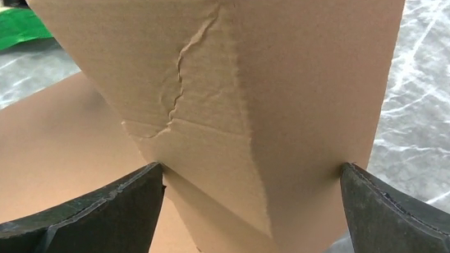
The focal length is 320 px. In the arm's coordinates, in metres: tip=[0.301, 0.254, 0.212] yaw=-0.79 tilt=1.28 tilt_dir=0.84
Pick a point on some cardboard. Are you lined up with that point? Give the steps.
Cardboard: pixel (244, 79)
Spot straight below the gripper: (250, 170)
Gap right in the picture ~ 0.014 m
Gap up in the picture ~ 0.004 m
Picture right, in the arm's axes = (cos(yaw), sin(yaw)) = (cos(-0.79), sin(-0.79)) = (0.704, -0.710)
Picture up, in the arm's axes = (-sin(yaw), cos(yaw)) = (0.710, 0.704)
Move = gap right * picture right + gap up * picture up = 0.014 * (0.704, -0.710) + 0.004 * (0.710, 0.704) = (0.013, -0.007) m
Target = tip + move = (0.301, 0.254) + (0.013, -0.007) = (0.314, 0.247) m
Distance to move = sqrt(0.013**2 + (-0.007)**2) = 0.015 m
Lined up (within 0.02 m)? 0.015 < 0.02, so yes
